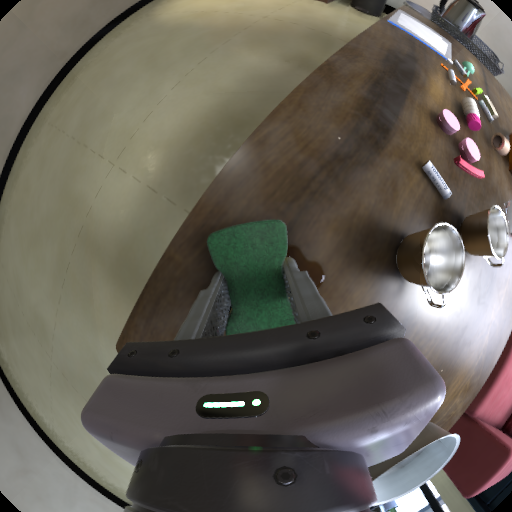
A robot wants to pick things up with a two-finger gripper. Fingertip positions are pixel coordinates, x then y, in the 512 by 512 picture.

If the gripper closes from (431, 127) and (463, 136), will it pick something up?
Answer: No

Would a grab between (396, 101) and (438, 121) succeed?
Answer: No

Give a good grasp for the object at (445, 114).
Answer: [[427, 118], [460, 130]]

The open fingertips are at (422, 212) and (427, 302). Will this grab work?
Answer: Yes

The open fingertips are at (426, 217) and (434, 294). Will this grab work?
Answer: Yes

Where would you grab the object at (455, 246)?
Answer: [[423, 215], [423, 301]]

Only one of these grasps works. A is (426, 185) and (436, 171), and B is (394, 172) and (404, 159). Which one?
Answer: A

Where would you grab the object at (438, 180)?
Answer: [[414, 155], [451, 206]]

